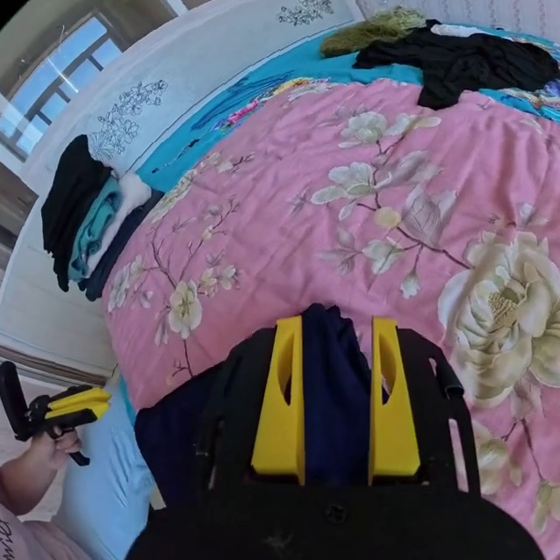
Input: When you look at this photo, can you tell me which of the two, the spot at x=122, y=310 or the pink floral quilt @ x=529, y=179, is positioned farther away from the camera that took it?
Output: Probably the spot at x=122, y=310.
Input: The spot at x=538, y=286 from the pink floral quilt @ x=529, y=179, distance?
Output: 14.0 centimetres or so.
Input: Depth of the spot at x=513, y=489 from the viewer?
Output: 7.7 centimetres or so.
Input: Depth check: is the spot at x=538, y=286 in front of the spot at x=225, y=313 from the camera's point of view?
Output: yes
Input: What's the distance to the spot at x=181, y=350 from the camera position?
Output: Looks like 30.9 centimetres.
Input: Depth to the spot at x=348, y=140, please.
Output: Estimated at 34.5 centimetres.
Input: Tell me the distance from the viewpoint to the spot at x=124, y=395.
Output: It's roughly 39.0 centimetres from the lens.
